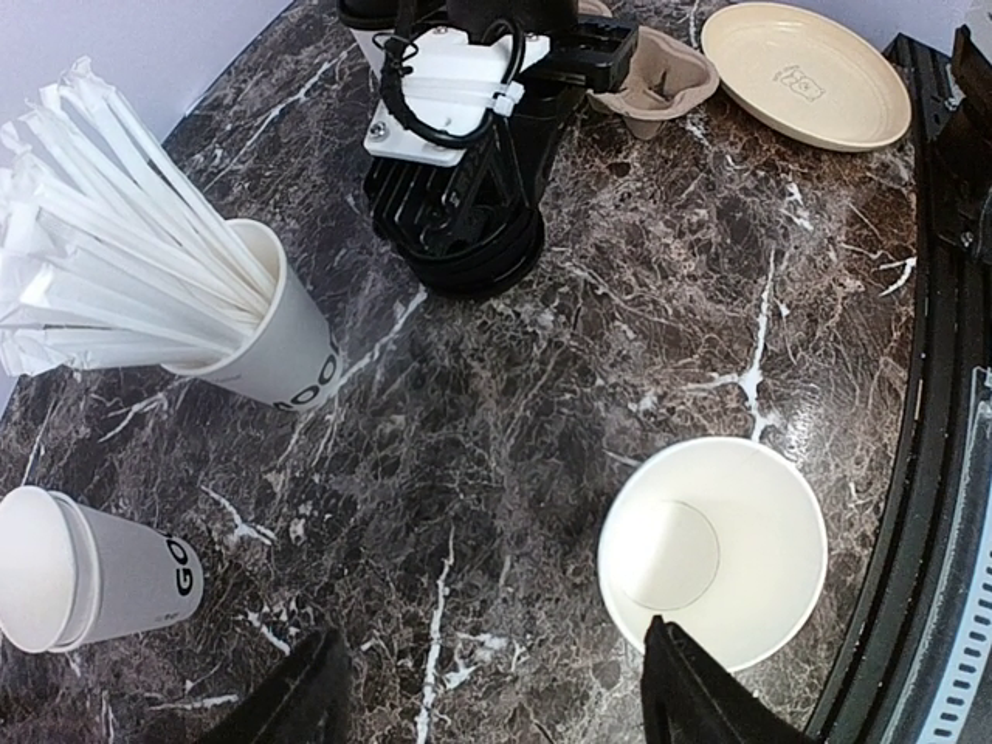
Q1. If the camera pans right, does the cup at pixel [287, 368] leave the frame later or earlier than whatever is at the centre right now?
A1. earlier

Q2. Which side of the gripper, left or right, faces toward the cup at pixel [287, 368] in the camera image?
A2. left

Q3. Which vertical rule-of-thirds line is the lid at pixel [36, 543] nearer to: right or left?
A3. left

